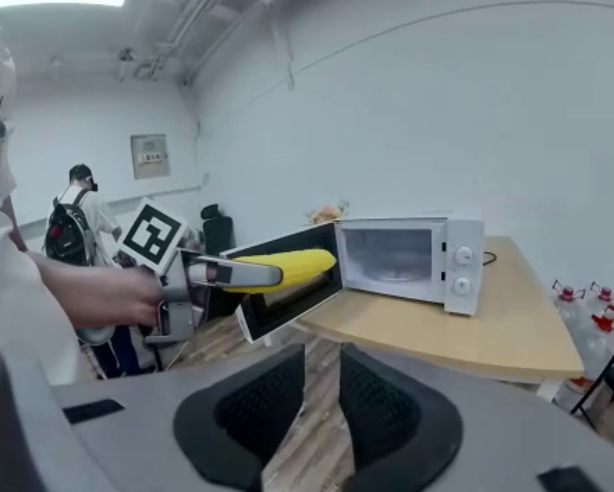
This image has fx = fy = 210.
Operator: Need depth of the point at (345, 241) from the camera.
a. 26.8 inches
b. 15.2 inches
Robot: a
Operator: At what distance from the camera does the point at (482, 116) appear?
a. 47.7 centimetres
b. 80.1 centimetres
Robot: b
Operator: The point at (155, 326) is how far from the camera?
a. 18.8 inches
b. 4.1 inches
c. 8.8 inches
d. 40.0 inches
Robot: c
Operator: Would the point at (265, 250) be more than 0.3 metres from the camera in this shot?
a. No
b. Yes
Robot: b
